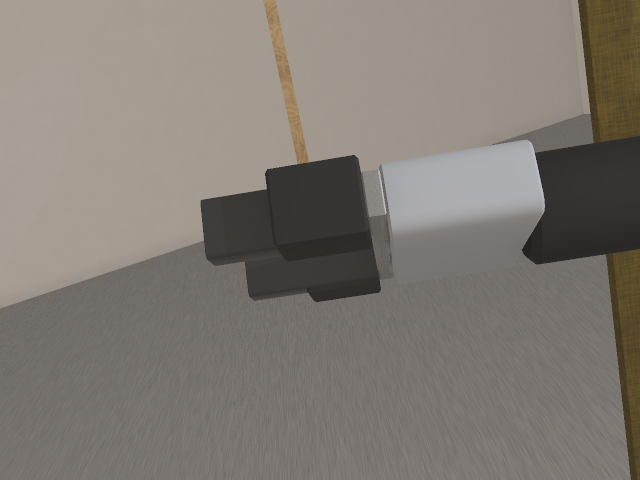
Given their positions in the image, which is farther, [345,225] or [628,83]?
[628,83]

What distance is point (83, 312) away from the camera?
2.689 meters

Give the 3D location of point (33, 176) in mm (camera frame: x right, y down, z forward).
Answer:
(-1063, -236, 2951)

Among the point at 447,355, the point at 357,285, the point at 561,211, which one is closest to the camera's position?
the point at 561,211

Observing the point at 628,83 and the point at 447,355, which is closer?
the point at 628,83

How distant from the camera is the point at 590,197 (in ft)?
0.887

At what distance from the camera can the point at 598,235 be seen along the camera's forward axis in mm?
275

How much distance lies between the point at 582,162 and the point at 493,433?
1.254 meters

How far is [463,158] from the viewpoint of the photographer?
0.828ft

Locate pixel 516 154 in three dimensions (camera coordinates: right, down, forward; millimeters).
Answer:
(62, -27, 250)

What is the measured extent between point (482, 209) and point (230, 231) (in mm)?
81

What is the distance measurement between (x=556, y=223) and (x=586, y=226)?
0.034 ft

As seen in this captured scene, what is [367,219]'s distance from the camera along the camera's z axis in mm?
244

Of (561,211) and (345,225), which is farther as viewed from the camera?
(561,211)

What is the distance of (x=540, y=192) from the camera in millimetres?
247

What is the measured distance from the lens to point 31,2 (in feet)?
9.422

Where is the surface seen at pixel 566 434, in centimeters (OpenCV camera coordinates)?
(43.3, 34.2, 139.9)

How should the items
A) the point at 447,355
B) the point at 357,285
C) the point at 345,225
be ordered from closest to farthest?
the point at 345,225
the point at 357,285
the point at 447,355

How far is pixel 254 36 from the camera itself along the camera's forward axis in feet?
10.946

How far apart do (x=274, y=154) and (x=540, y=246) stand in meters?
3.211

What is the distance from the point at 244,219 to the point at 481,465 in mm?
1207

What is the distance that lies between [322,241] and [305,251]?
0.011 m

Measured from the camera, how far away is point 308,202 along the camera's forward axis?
246mm
